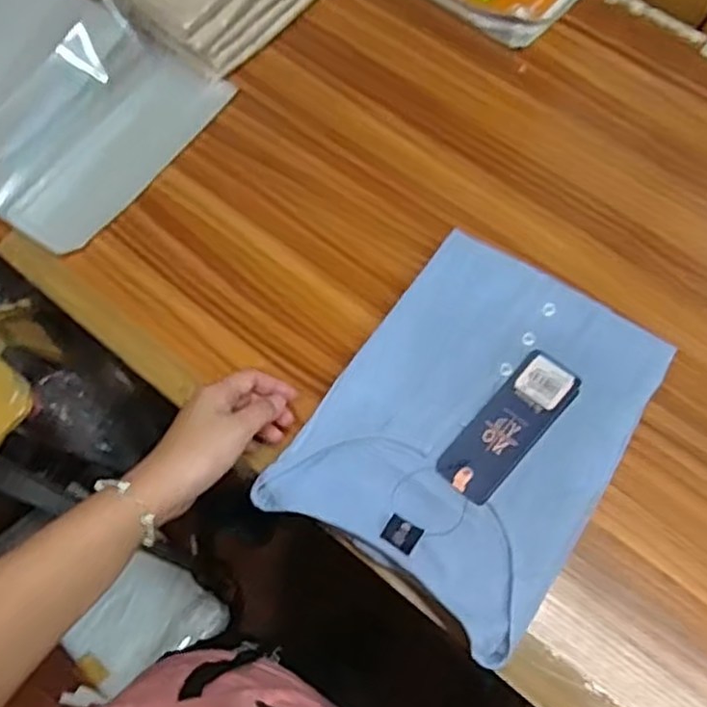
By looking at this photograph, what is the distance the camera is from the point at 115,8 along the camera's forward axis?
70.6 centimetres

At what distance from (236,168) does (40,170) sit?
176mm

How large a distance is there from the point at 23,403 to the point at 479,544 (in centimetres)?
38.4

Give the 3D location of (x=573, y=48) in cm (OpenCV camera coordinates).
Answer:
(22.2, -30.3, 72.8)

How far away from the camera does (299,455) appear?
532 mm

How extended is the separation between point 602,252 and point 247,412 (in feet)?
1.163

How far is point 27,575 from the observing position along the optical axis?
15.82 inches

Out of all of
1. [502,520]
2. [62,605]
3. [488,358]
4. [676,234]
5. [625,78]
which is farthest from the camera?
[625,78]

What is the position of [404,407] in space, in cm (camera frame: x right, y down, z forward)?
(3.9, 4.1, 53.8)

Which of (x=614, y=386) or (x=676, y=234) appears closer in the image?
(x=614, y=386)

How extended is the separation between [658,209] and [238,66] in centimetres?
42.9

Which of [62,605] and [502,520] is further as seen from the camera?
[502,520]

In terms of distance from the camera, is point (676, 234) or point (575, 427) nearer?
point (575, 427)

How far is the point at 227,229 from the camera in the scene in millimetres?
679

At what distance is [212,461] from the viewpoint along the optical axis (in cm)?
47.6

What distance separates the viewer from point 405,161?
68.9cm

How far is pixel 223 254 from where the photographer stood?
0.670 m

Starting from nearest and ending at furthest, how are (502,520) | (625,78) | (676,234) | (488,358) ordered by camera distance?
(502,520) < (488,358) < (676,234) < (625,78)

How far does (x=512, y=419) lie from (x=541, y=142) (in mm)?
307

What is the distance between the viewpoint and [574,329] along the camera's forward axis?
553mm

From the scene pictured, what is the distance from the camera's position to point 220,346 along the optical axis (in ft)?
2.076

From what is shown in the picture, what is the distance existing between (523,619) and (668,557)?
0.129 m

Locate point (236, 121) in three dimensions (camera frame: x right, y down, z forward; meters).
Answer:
(-0.109, -0.219, 0.715)
